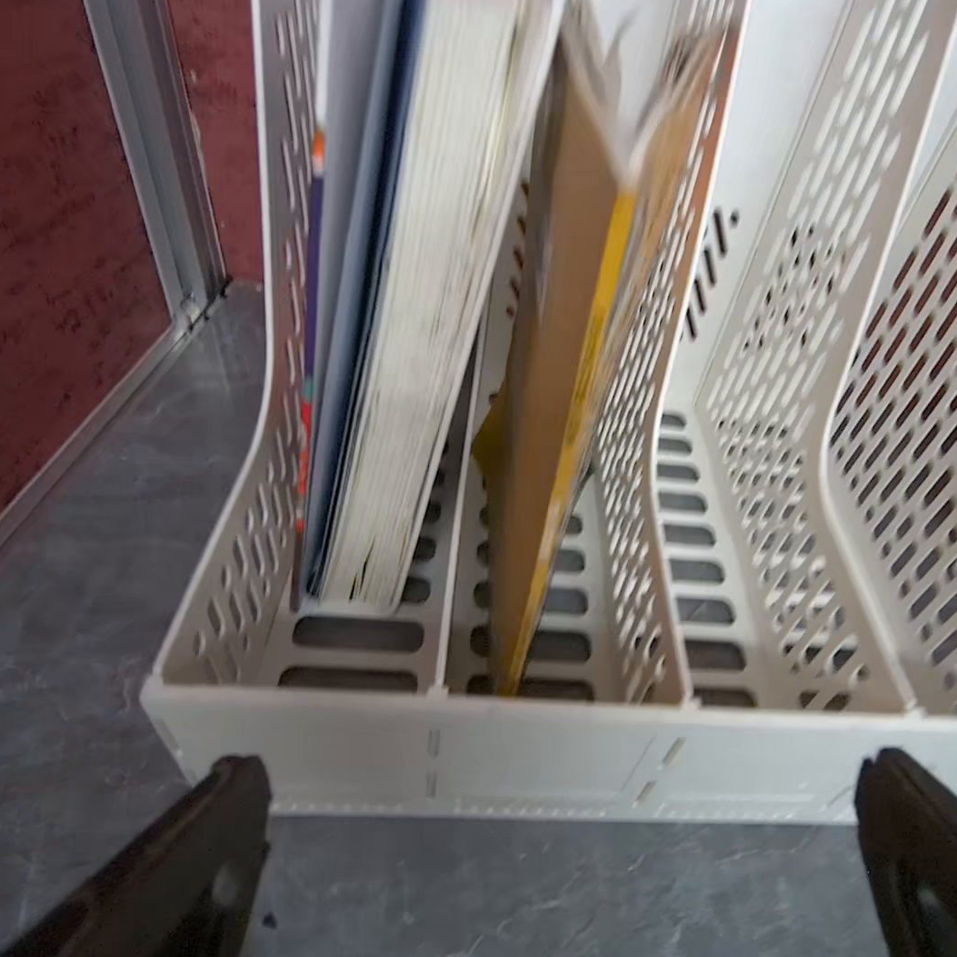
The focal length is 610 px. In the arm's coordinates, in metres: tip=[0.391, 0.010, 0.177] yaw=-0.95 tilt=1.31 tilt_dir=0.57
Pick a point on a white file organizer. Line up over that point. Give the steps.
White file organizer: at (373, 728)
Spot straight below the gripper: below the image
Gap right in the image ≈ -0.043 m
Gap up in the image ≈ 0.047 m
Image right, in the arm's axes = (cos(yaw), sin(yaw)) = (cos(-0.95), sin(-0.95)) = (0.582, -0.813)
Image up, in the arm's axes = (-sin(yaw), cos(yaw)) = (0.813, 0.582)
Move = gap right × image right + gap up × image up = -0.043 × (0.582, -0.813) + 0.047 × (0.813, 0.582) = (0.013, 0.062) m
New position = tip + move = (0.391, 0.010) + (0.013, 0.062) = (0.404, 0.072) m
Distance to move = √(0.013² + 0.062²) = 0.063 m
Lined up to begin with (within 0.02 m)? 0.063 ≥ 0.02, so no
